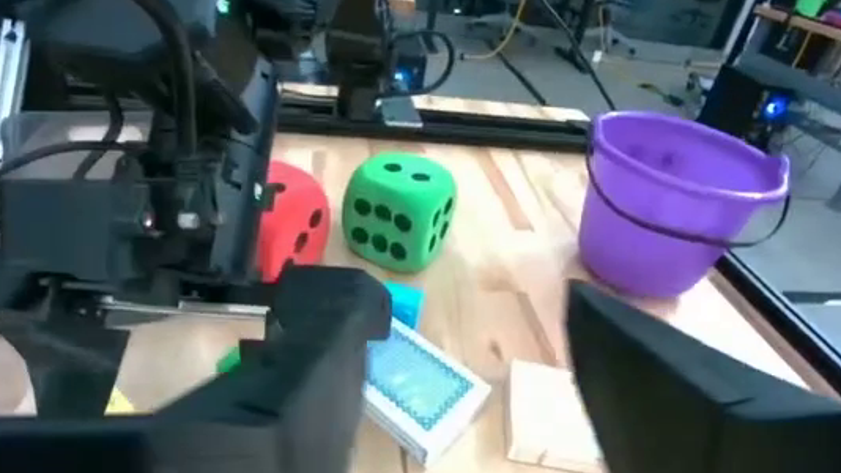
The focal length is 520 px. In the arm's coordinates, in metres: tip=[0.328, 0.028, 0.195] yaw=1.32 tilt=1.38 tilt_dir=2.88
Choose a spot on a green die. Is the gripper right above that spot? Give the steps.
Green die: at (400, 202)
Where the gripper would land: below the image
Gap right in the image ≈ -0.020 m
Gap up in the image ≈ 0.279 m
Image right, in the arm's axes = (cos(yaw), sin(yaw)) = (cos(1.32), sin(1.32)) = (0.248, 0.969)
Image up, in the arm's axes = (-sin(yaw), cos(yaw)) = (-0.969, 0.248)
Move = gap right × image right + gap up × image up = -0.020 × (0.248, 0.969) + 0.279 × (-0.969, 0.248) = (-0.275, 0.050) m
Target = tip + move = (0.328, 0.028) + (-0.275, 0.050) = (0.053, 0.078) m
Distance to move = √((-0.275)² + 0.050²) = 0.280 m
Lined up (within 0.02 m)? 0.280 ≥ 0.02, so no
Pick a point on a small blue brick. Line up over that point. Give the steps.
Small blue brick: at (407, 297)
Where the gripper would land: below the image
Gap right in the image ≈ -0.009 m
Gap up in the image ≈ 0.209 m
Image right, in the arm's axes = (cos(yaw), sin(yaw)) = (cos(1.32), sin(1.32)) = (0.248, 0.969)
Image up, in the arm's axes = (-sin(yaw), cos(yaw)) = (-0.969, 0.248)
Move = gap right × image right + gap up × image up = -0.009 × (0.248, 0.969) + 0.209 × (-0.969, 0.248) = (-0.205, 0.043) m
Target = tip + move = (0.328, 0.028) + (-0.205, 0.043) = (0.123, 0.071) m
Distance to move = √((-0.205)² + 0.043²) = 0.209 m
Lined up to begin with (within 0.02 m)? 0.209 ≥ 0.02, so no
